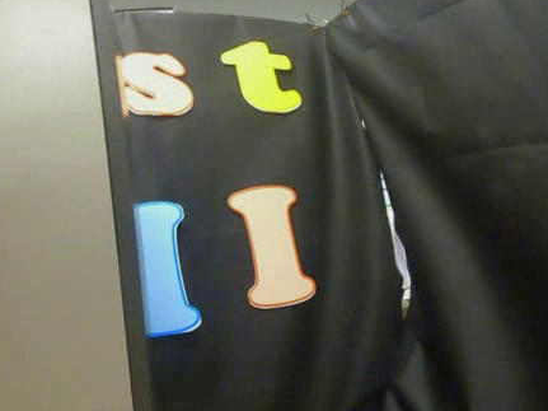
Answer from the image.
Quick one: depth of the surface at column 164, row 262 in m? No need to be exact. Tell me briefly. Depth: 0.76 m.
Let me know the depth of the surface at column 380, row 40. I need it in m. No need to be exact. Tell me briefly. 0.98 m from the camera.
Depth estimate for the surface at column 106, row 297, please. I need it in m. No need to be exact. Tell me briefly. That's 0.28 m.
Compared to the surface at column 65, row 199, how much farther from the lens is the surface at column 328, row 205 in m? No need to be exact. Tell me briefly. Roughly 0.78 m.
Is the surface at column 17, row 250 at a shallower depth than the surface at column 287, row 200? (yes/no) yes
Q: distance between the surface at column 287, row 200 and the surface at column 106, row 297 in m? No need to be exact. Tell me briefly. About 0.74 m, straight-line.
distance the surface at column 65, row 199 and the surface at column 380, row 40
I need it in m. No need to be exact. Tell me briefly. Roughly 0.98 m.
